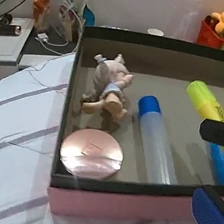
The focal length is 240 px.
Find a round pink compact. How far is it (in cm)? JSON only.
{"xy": [91, 154], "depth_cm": 16.8}
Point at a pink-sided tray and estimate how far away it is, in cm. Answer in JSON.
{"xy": [136, 204], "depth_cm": 16.6}
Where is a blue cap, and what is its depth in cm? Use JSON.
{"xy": [149, 106], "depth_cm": 24.8}
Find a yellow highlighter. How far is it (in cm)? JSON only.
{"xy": [207, 105], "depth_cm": 19.2}
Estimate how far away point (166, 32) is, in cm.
109.7
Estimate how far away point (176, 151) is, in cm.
24.1
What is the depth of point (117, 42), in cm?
31.7
